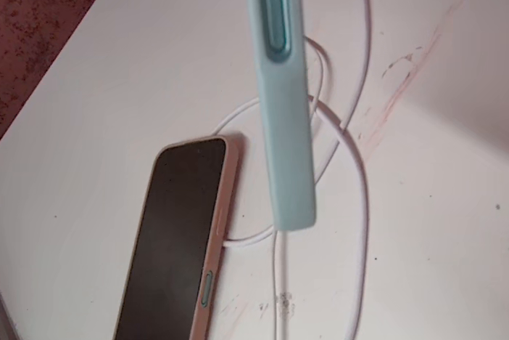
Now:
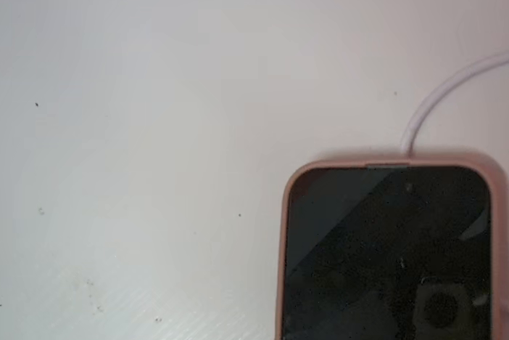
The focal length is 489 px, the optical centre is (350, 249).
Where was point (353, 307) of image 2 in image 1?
[156, 264]
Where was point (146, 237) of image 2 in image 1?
[91, 263]
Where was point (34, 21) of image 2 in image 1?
[58, 179]
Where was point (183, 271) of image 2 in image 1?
[104, 274]
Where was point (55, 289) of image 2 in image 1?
[56, 300]
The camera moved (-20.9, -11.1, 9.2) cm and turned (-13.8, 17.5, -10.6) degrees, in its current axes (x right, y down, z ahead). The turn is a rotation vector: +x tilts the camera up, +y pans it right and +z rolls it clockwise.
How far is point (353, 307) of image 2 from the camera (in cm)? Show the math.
Match in image 1: (156, 264)
Lens distortion: small
Without the rotation = (156, 264) rotated by (13.8, -17.5, 10.6) degrees = (-46, 74)
Disparity in x = -46 - 353 = -399 px
Pixels from centre = -46 - 350 = -396 px
Depth = (focal length · move right - pixels from centre · move ahead) / disparity = (489 · (-20.9) - (-396) · 9.2) / (-399) = (-10220.1 - (-3643.2)) / (-399) = -6576.9 / (-399) = 16.5 cm
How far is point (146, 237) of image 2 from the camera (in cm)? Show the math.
Match in image 1: (91, 263)
Lens distortion: small
Without the rotation = (91, 263) rotated by (13.8, -17.5, 10.6) degrees = (-148, 50)
Disparity in x = -148 - 146 = -294 px
Pixels from centre = -148 - 350 = -498 px
Depth = (focal length · move right - pixels from centre · move ahead) / disparity = (489 · (-20.9) - (-498) · 9.2) / (-294) = (-10220.1 - (-4581.6)) / (-294) = -5638.5 / (-294) = 19.2 cm
